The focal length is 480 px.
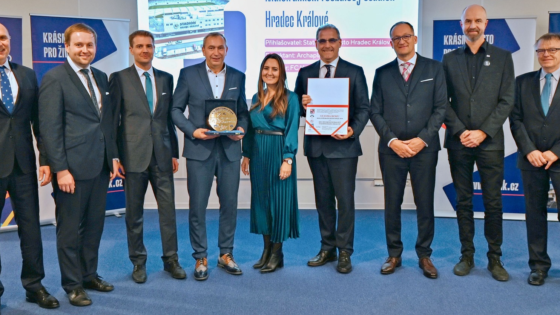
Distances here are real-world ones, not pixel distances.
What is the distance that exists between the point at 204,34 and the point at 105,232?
2.56 metres

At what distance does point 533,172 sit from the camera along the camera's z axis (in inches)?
139

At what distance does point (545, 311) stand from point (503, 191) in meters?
2.82

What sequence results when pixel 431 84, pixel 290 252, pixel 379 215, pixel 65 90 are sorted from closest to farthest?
pixel 65 90
pixel 431 84
pixel 290 252
pixel 379 215

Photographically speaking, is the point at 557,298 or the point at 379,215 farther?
the point at 379,215

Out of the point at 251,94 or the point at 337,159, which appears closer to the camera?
the point at 337,159

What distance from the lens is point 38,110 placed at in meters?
2.90

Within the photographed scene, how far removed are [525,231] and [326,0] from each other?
11.0ft

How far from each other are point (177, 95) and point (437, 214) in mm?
3577

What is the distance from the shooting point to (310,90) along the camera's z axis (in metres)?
3.64

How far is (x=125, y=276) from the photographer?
364 centimetres

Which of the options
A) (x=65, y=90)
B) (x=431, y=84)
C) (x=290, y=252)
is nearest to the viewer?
(x=65, y=90)

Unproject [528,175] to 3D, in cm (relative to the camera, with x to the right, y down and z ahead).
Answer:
(180, 13, 357)

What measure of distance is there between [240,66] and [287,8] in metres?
0.89

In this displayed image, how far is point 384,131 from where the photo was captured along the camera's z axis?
3.65 m

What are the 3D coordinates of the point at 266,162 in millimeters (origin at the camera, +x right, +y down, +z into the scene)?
(-105, 37, 3574)

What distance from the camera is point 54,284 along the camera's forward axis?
3.46 meters

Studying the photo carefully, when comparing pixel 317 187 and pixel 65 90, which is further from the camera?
pixel 317 187

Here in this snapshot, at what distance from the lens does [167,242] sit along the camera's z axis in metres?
3.61

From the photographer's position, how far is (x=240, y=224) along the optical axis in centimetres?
527

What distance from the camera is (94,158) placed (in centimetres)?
303

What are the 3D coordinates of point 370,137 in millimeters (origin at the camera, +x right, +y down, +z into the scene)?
(1110, -252, 5985)

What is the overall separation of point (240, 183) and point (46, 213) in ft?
7.44
